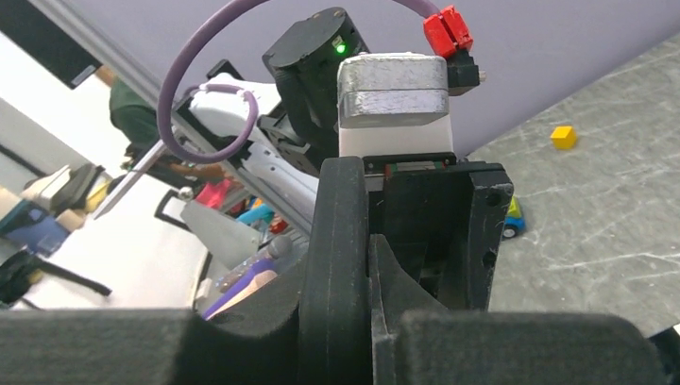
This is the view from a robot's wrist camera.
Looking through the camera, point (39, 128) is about 2873mm away.
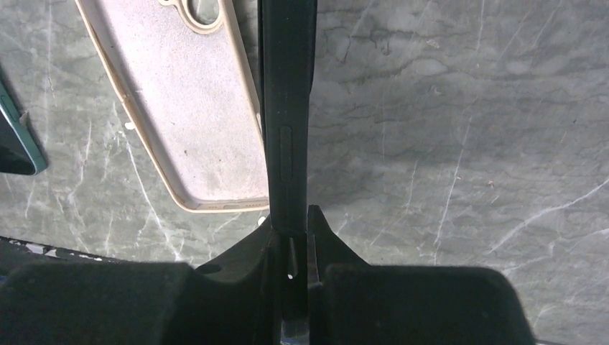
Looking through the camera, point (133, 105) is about 182mm away.
